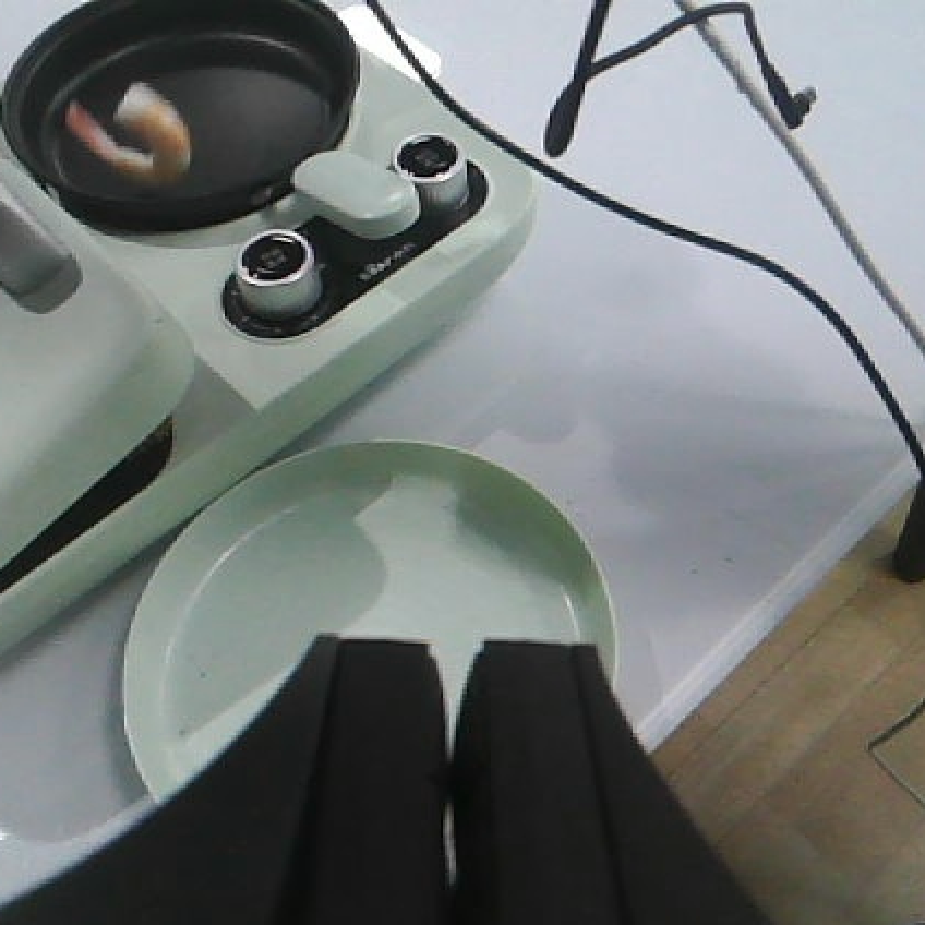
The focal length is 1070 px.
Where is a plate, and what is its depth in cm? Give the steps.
Position in the image: (385, 539)
Edges: (128, 653), (577, 534)
Apparent size = sqrt((577 - 128)^2 + (653 - 534)^2) = 465 px
Real size ≈ 17.7 cm
Distance = focal length * real size / apparent size = 1070 * 17.7 / 465 = 40.7 cm
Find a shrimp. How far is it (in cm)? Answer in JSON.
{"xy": [147, 114], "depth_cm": 51.5}
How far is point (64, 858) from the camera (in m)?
0.381
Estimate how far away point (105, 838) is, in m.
0.382
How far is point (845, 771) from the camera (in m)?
1.174
